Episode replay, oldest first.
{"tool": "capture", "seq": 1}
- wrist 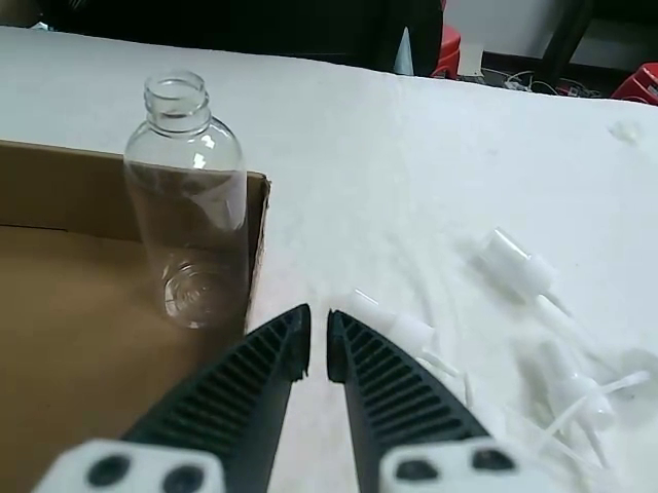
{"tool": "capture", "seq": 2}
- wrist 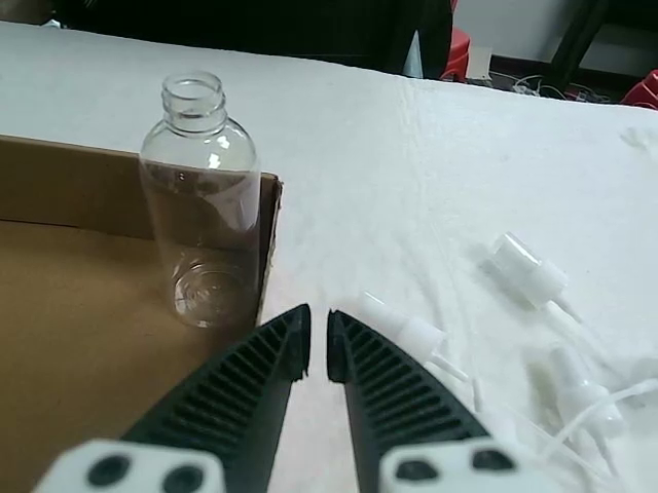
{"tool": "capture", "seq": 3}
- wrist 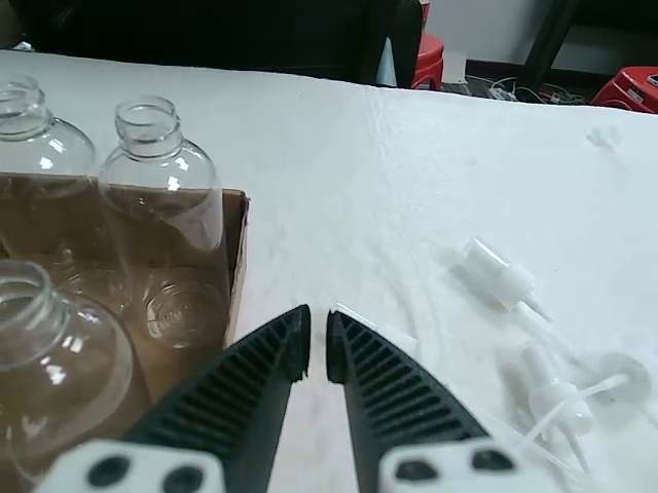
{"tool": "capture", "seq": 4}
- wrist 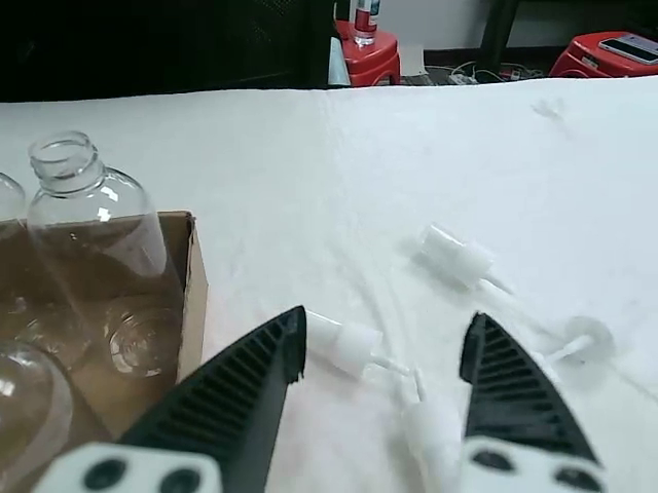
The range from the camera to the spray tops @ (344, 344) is 205 mm.
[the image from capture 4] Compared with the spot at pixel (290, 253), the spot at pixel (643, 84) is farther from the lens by 163 mm.
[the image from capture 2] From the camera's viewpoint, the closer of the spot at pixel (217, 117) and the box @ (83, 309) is the spot at pixel (217, 117).
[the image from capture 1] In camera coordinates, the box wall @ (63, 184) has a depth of 208 mm.
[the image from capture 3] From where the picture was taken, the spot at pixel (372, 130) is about 357 mm away.
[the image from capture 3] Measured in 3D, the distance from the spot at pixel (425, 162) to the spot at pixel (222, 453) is 288 mm.
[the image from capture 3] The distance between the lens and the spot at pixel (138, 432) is 83 mm.
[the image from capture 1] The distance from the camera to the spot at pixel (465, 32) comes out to 1831 mm.
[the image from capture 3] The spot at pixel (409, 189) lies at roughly 314 mm from the camera.
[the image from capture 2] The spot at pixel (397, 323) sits 206 mm from the camera.
